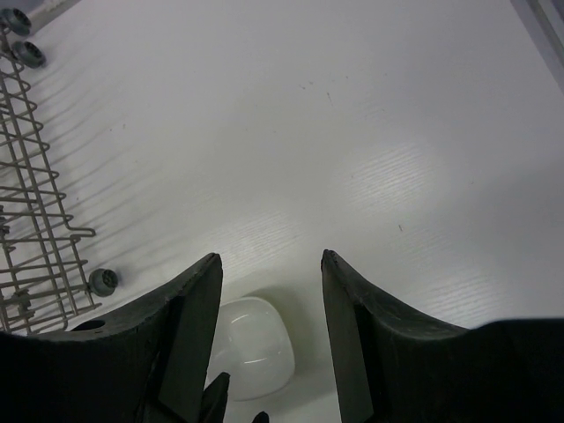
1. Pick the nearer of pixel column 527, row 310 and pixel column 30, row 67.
pixel column 527, row 310
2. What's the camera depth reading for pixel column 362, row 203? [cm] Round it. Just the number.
38
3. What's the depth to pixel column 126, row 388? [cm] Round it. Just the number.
6
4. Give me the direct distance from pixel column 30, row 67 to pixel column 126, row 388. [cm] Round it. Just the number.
57
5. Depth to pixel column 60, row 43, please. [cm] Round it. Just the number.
48
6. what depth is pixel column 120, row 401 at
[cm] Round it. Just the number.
6
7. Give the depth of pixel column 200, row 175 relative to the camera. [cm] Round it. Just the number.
43
